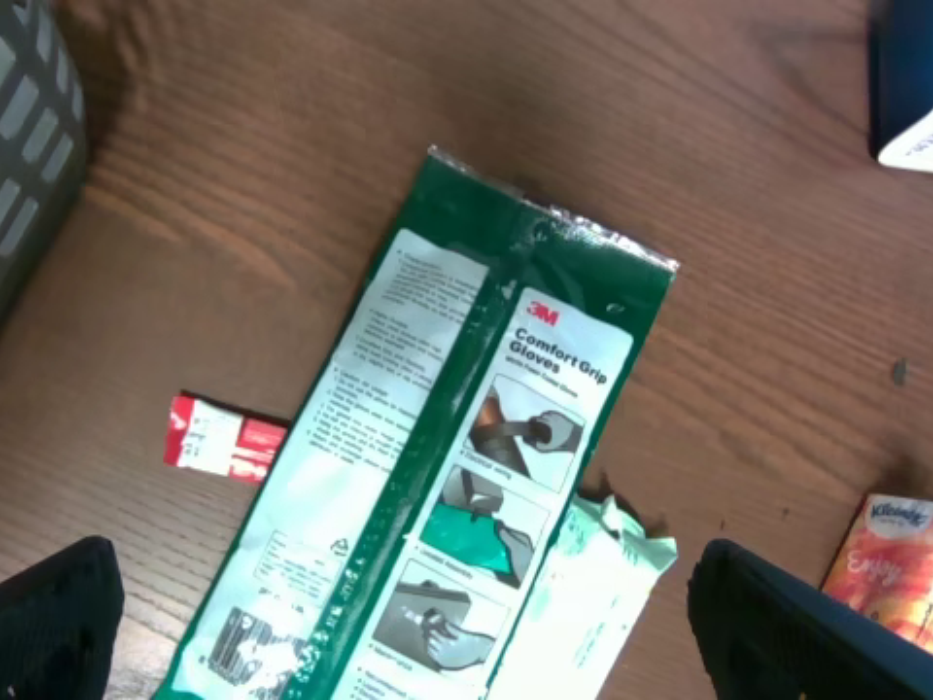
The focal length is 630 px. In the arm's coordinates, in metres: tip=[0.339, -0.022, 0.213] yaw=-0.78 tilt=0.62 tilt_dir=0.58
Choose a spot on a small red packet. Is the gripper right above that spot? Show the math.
Small red packet: at (222, 440)
Spot straight below the gripper: (334, 489)
Error right in the picture ≈ -0.053 m
Error up in the picture ≈ 0.022 m
Picture right, in the arm's axes = (cos(yaw), sin(yaw)) = (cos(-0.78), sin(-0.78)) = (0.711, -0.703)
Picture up, in the arm's axes = (-sin(yaw), cos(yaw)) = (0.703, 0.711)
Move = error right * picture right + error up * picture up = -0.053 * (0.711, -0.703) + 0.022 * (0.703, 0.711) = (-0.022, 0.053) m
Target = tip + move = (0.339, -0.022) + (-0.022, 0.053) = (0.317, 0.031) m
Distance to move = sqrt((-0.022)^2 + 0.053^2) = 0.057 m
Lined up (within 0.02 m)? 0.057 >= 0.02, so no
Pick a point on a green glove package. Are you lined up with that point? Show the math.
Green glove package: at (364, 605)
Spot straight below the gripper: (334, 489)
Error right in the picture ≈ 0.014 m
Error up in the picture ≈ -0.051 m
Picture right, in the arm's axes = (cos(yaw), sin(yaw)) = (cos(-0.78), sin(-0.78)) = (0.711, -0.703)
Picture up, in the arm's axes = (-sin(yaw), cos(yaw)) = (0.703, 0.711)
Move = error right * picture right + error up * picture up = 0.014 * (0.711, -0.703) + (-0.051) * (0.703, 0.711) = (-0.026, -0.046) m
Target = tip + move = (0.339, -0.022) + (-0.026, -0.046) = (0.313, -0.068) m
Distance to move = sqrt((-0.026)^2 + (-0.046)^2) = 0.053 m
Lined up (within 0.02 m)? 0.053 >= 0.02, so no
